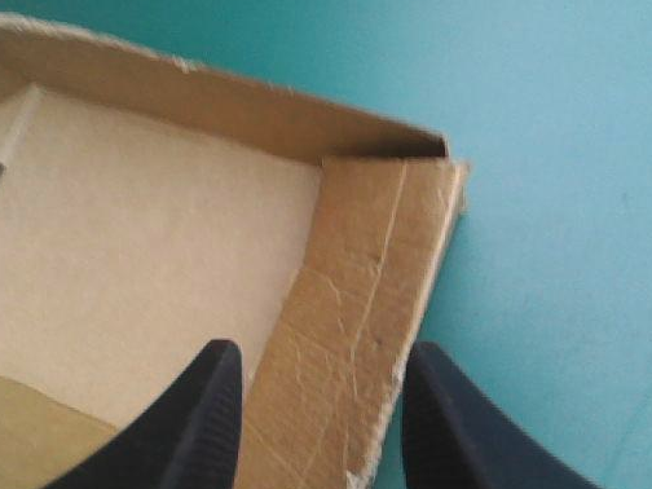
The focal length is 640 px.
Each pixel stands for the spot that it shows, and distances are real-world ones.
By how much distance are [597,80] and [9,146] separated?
33.9 centimetres

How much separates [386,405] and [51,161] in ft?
0.871

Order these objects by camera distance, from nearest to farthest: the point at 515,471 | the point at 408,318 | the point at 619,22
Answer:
1. the point at 515,471
2. the point at 408,318
3. the point at 619,22

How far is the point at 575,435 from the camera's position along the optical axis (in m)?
0.311

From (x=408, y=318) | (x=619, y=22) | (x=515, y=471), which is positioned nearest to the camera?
(x=515, y=471)

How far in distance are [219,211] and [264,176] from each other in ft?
0.107

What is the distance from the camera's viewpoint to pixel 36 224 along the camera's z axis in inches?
14.90

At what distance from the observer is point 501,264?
0.331 metres

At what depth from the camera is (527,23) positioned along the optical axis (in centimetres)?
34.5

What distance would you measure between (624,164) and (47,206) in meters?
0.321

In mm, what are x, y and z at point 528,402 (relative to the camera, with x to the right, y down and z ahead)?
(98, 77, 317)

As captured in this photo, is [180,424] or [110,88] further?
[110,88]

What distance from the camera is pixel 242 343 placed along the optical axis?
346 millimetres

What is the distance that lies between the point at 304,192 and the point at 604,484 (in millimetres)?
203

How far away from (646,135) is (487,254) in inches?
3.86

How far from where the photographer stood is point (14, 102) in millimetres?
385

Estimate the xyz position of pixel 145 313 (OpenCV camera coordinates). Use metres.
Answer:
(-0.101, 0.039, 0.359)

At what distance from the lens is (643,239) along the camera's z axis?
0.318 metres

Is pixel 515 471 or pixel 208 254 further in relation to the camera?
pixel 208 254

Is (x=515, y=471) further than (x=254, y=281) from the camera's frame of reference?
No

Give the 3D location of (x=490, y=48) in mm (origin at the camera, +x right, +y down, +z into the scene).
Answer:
(90, -107, 347)

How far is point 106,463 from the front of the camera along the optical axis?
7.8cm

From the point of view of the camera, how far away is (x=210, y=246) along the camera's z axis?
1.175ft
